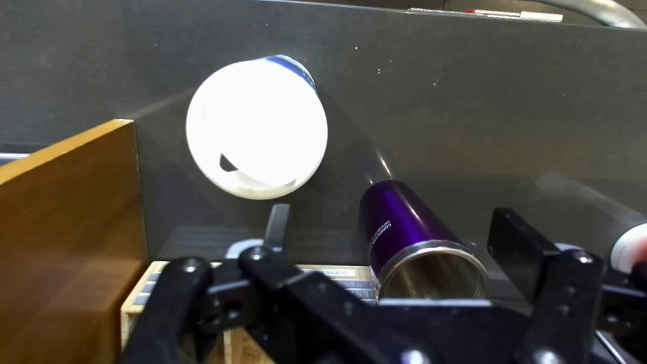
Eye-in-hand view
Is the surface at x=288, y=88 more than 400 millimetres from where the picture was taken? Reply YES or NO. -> NO
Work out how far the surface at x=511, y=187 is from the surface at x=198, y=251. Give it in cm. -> 37 centimetres
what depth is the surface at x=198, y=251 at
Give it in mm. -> 432 millimetres
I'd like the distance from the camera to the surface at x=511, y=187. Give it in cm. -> 42 centimetres
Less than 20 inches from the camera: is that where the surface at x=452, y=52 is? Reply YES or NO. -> YES
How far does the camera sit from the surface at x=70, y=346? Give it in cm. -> 28 centimetres
